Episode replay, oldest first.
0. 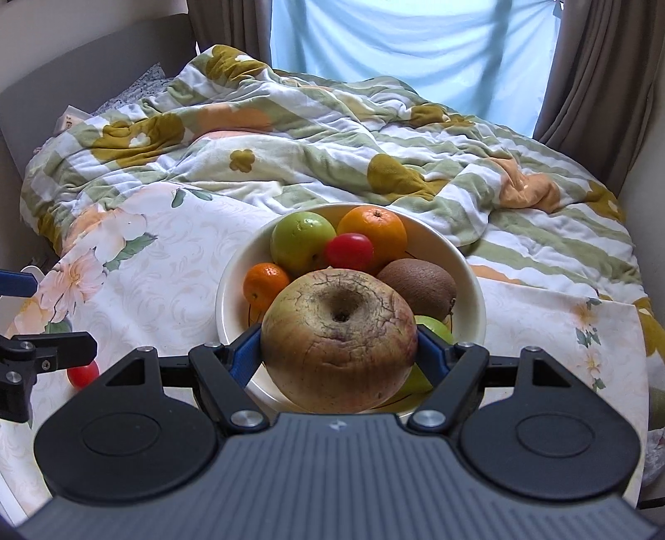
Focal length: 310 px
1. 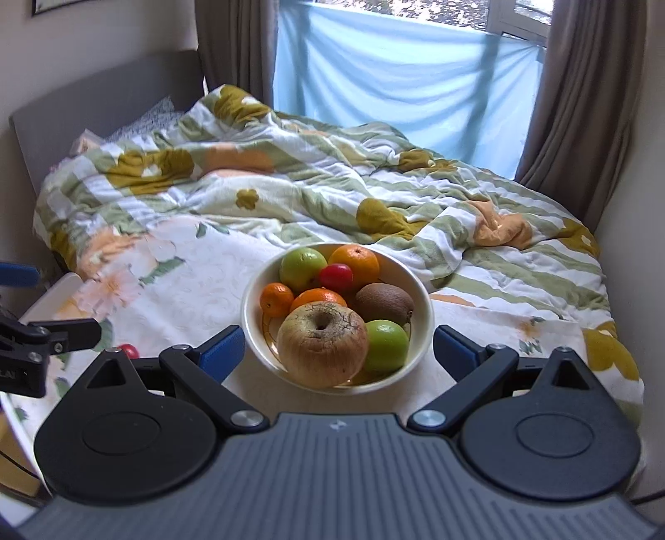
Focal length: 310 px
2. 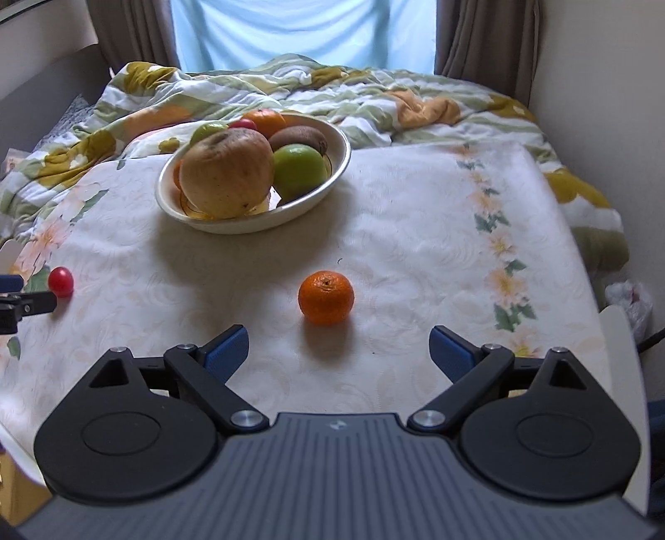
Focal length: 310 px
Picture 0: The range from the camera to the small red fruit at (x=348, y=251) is 21 cm.
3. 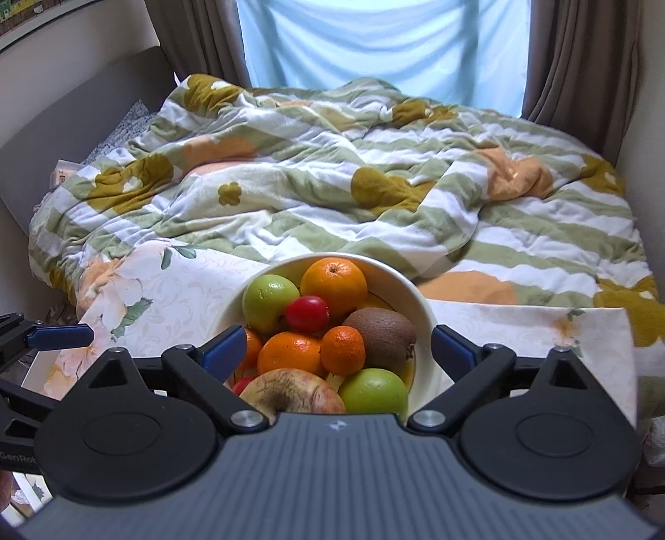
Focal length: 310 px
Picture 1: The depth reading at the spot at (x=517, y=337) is 32 cm.
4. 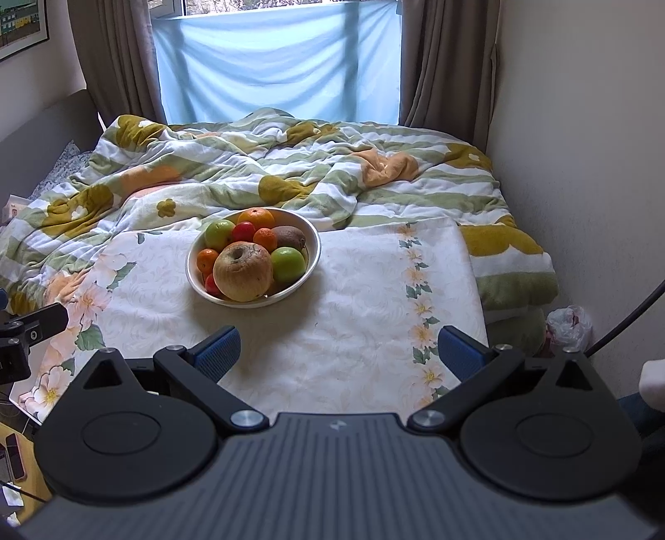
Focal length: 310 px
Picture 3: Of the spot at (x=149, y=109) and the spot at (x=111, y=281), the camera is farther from the spot at (x=149, y=109).
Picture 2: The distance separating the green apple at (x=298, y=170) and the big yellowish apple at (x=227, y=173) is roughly 7 cm.
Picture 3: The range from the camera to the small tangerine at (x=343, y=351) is 20 cm.
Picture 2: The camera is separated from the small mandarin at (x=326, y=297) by 18 cm.
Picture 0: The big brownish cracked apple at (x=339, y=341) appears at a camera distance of 10 cm.
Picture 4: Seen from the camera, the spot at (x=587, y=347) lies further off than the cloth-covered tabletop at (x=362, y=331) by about 21 cm.
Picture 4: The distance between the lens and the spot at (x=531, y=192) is 91 cm.
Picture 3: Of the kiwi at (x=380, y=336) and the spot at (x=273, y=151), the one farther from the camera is the spot at (x=273, y=151).
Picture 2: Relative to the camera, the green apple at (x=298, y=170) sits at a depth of 24 cm.
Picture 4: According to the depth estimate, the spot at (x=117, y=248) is 47 cm from the camera.
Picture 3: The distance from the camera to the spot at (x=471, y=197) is 59 cm.
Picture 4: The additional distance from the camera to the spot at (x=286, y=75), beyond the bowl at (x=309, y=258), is 92 cm.
